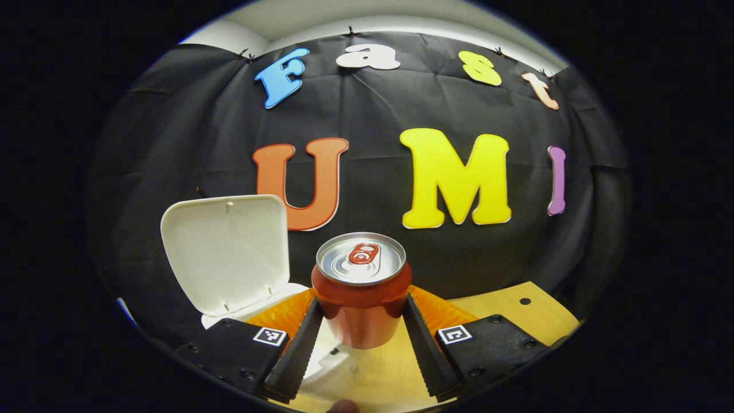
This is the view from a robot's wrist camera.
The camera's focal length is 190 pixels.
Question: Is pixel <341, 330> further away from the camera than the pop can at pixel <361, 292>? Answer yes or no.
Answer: yes

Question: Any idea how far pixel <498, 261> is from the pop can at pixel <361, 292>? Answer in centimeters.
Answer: 57.1 cm

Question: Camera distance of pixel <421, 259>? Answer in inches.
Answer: 18.5 in

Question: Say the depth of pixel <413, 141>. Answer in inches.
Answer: 17.2 in

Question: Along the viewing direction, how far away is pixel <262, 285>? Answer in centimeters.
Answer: 22.8 cm

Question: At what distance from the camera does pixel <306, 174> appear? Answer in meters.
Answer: 0.479 m

